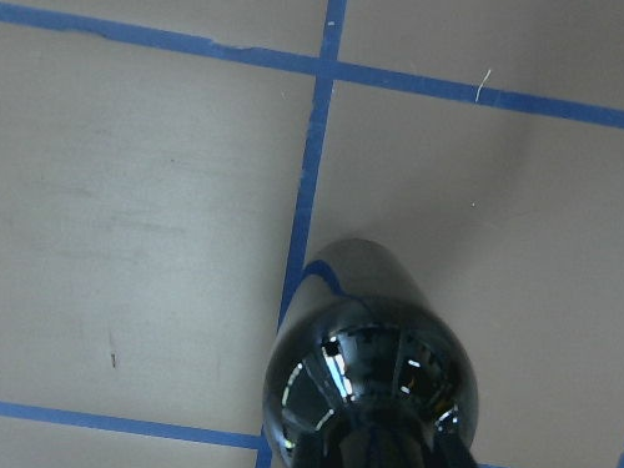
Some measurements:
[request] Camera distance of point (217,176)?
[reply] 341mm.
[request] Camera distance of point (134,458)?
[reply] 380mm.
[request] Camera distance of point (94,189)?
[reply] 344mm.
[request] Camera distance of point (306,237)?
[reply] 347mm.
